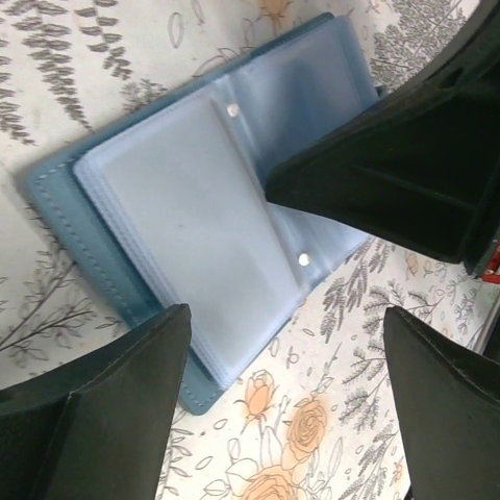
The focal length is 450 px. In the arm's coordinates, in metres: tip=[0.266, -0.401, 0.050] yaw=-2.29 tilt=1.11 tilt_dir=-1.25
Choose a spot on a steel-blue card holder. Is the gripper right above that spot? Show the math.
Steel-blue card holder: at (311, 234)
Where the gripper would land: (235, 305)
Offset right in the image ≈ 0.044 m
Offset up in the image ≈ 0.029 m
Image right, in the arm's axes = (cos(yaw), sin(yaw)) = (cos(-2.29), sin(-2.29)) = (-0.659, -0.752)
Image up, in the arm's axes = (-sin(yaw), cos(yaw)) = (0.752, -0.659)
Move = offset right × image right + offset up × image up = 0.044 × (-0.659, -0.752) + 0.029 × (0.752, -0.659) = (-0.007, -0.052) m
Target = tip + move = (0.266, -0.401) + (-0.007, -0.052) = (0.259, -0.453) m
Length of the move = √((-0.007)² + (-0.052)²) = 0.052 m
Lined up (within 0.02 m)? 0.052 ≥ 0.02, so no
